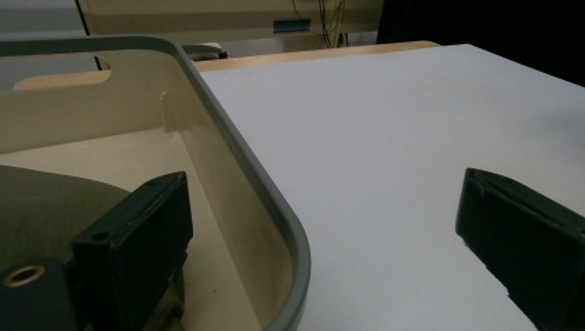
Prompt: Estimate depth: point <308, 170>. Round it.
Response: 27 cm

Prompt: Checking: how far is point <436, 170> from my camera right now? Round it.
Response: 29 cm

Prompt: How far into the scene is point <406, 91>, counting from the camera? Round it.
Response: 43 cm

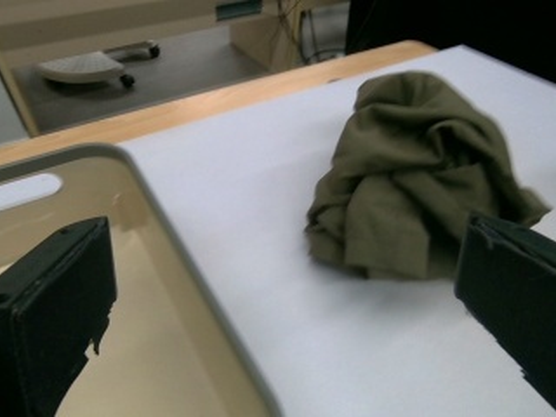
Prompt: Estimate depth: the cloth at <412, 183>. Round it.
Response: 28 cm

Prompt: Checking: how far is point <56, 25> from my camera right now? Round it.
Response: 118 cm

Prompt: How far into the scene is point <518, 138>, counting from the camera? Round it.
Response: 49 cm

